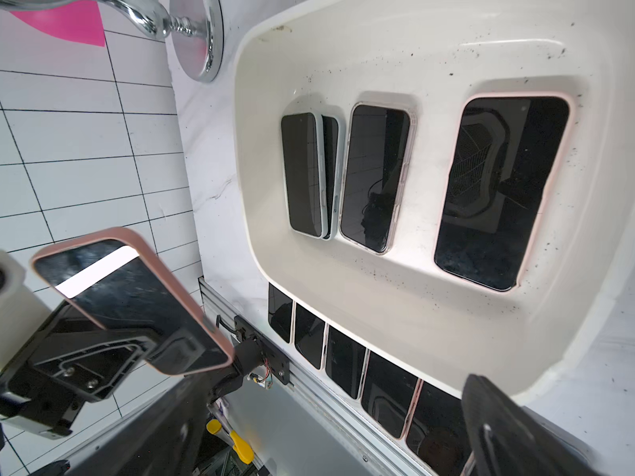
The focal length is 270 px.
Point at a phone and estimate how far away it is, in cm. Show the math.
Location: (106, 271)
Endpoints: (71, 239), (213, 369)
Apparent size = √((213 - 71)² + (369 - 239)²) = 193 px
Real size ≈ 12.0 cm
Distance = focal length × real size / apparent size = 270 × 12.0 / 193 = 16.8 cm
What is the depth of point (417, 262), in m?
0.30
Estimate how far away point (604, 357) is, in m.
0.21
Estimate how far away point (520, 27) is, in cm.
19.2
